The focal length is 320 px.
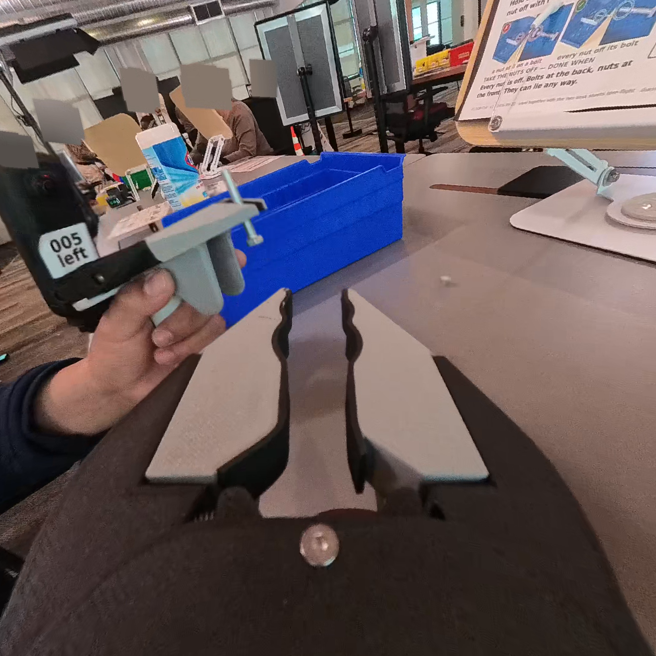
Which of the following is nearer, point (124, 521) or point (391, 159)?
point (124, 521)

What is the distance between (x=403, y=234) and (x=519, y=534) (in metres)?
0.43

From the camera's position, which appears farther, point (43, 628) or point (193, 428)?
point (193, 428)

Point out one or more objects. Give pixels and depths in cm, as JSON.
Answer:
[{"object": "blue bin", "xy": [329, 220], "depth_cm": 36.5}, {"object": "nut", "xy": [445, 280], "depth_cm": 33.7}]

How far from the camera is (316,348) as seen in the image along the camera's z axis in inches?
12.00

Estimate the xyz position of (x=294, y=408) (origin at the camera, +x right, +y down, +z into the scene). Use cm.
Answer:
(-2.7, 6.3, 25.5)

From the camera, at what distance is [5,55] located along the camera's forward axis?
3.390 ft

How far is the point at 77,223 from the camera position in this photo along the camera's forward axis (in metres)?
0.23

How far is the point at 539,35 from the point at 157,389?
399 millimetres

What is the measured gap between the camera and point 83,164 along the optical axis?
3.61 m

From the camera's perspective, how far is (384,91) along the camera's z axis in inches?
39.14

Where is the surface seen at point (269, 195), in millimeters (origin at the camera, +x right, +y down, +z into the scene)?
(-96, -213, 514)

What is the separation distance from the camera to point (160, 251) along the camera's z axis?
179mm

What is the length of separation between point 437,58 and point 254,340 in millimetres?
3375

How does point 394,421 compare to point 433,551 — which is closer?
point 433,551

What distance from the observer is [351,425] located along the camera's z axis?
0.07 meters

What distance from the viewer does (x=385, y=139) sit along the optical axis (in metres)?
1.05

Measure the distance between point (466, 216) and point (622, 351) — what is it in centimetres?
27.4
